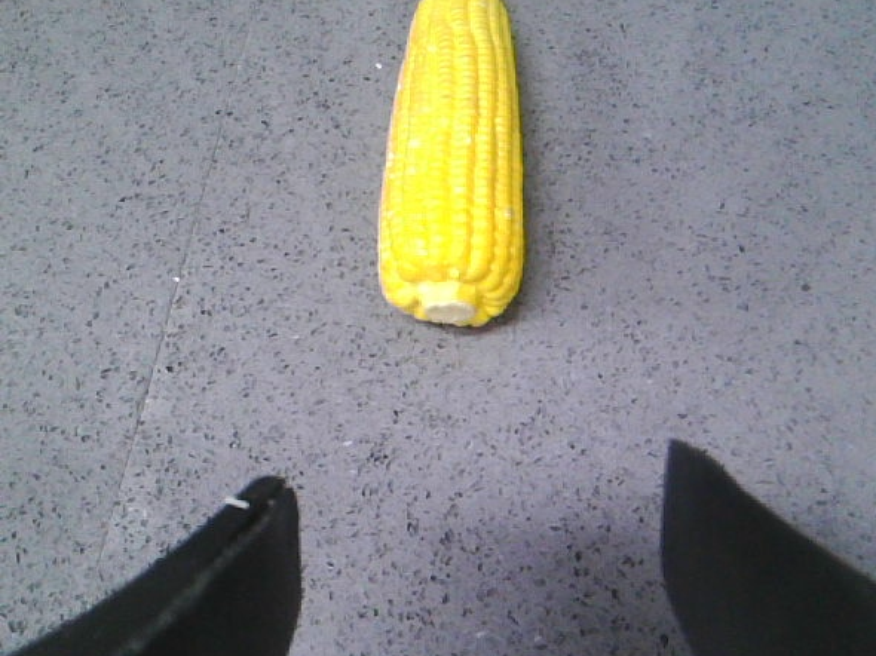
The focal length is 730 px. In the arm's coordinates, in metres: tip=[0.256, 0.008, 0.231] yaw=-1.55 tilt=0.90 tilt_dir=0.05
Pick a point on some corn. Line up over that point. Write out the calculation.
Corn: at (450, 207)
Where the gripper would land: (506, 638)
Gap right in the image ≈ -0.013 m
Gap up in the image ≈ 0.125 m
Image right, in the arm's axes = (cos(yaw), sin(yaw)) = (cos(-1.55), sin(-1.55)) = (0.021, -1.000)
Image up, in the arm's axes = (-sin(yaw), cos(yaw)) = (1.000, 0.021)
Move = gap right × image right + gap up × image up = -0.013 × (0.021, -1.000) + 0.125 × (1.000, 0.021) = (0.125, 0.016) m
New position = tip + move = (0.256, 0.008) + (0.125, 0.016) = (0.381, 0.024) m
Length of the move = √(0.125² + 0.016²) = 0.126 m
Lined up before the move (within 0.02 m)? 0.126 ≥ 0.02, so no
